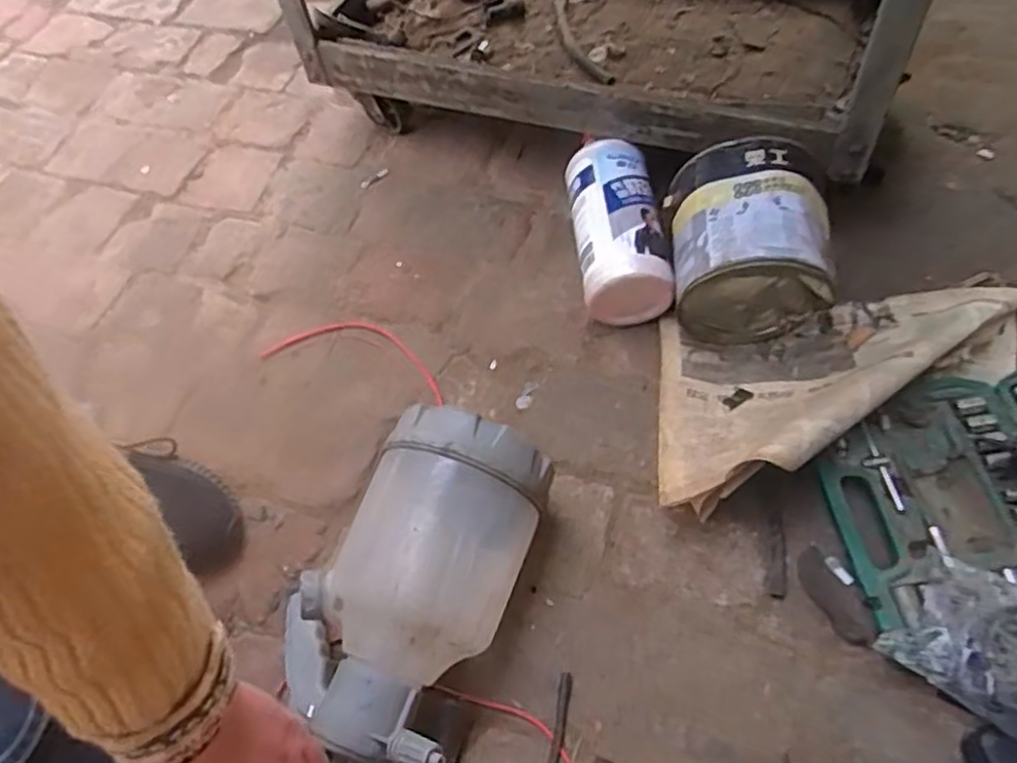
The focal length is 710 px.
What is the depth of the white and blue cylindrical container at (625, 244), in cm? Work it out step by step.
Endpoints: (604, 139), (634, 325)
Physical size ≈ 22.1 cm
Apparent size = √((634 − 604)² + (325 − 139)²) = 188 px
Depth = focal length × physical size / apparent size = 710 × 22.1 / 188 = 83.5 cm
